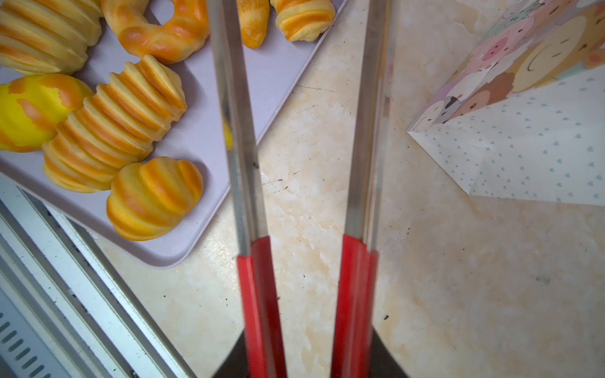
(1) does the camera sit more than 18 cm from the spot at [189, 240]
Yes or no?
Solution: Yes.
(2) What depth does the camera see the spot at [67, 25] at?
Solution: 19.7 cm.
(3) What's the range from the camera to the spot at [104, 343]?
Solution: 22.8 cm.
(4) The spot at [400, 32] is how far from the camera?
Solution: 25.8 cm.
